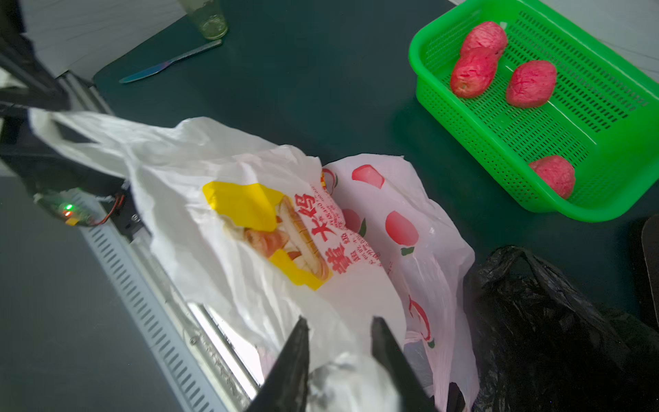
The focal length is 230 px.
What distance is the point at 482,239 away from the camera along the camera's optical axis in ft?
1.26

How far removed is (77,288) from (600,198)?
0.82m

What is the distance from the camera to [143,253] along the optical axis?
0.39 metres

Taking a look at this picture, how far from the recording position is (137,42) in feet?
1.76

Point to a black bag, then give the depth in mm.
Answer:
[553, 339], 285 mm

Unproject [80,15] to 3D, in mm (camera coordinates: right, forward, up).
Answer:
(-497, 453, 342)

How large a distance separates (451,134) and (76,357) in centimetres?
70.0

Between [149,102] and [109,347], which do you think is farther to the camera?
[149,102]

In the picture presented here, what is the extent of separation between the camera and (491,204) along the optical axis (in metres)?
0.40

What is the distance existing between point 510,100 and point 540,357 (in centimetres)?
39.2

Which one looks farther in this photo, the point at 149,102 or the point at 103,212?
the point at 149,102

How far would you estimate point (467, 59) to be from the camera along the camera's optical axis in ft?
1.36

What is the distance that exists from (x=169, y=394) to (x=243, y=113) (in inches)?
17.80

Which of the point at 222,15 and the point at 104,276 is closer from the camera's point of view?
the point at 104,276

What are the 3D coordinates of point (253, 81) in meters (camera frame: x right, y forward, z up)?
(-0.172, 0.501, 0.245)

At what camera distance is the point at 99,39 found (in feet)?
1.61

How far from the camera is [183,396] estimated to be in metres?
0.33

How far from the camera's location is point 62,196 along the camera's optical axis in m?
0.41
